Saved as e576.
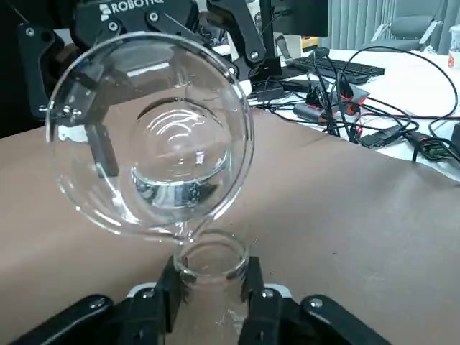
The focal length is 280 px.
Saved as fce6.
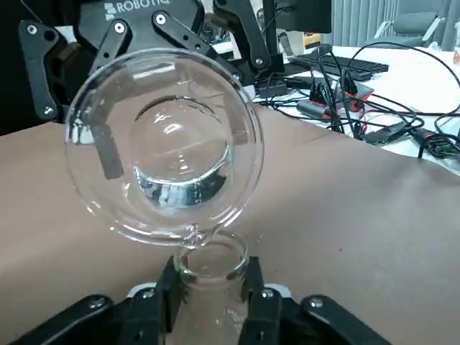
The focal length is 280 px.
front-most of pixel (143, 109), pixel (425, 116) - Pixel (143, 109)
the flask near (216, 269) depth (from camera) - 14.9 cm
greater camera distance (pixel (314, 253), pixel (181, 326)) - Pixel (314, 253)
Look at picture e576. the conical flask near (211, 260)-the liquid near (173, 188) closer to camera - The conical flask
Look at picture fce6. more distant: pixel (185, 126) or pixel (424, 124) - Pixel (424, 124)
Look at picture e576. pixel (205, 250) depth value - 15.3 cm
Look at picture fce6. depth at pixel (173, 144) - 18.5 cm
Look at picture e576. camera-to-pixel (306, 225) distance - 36.6 cm
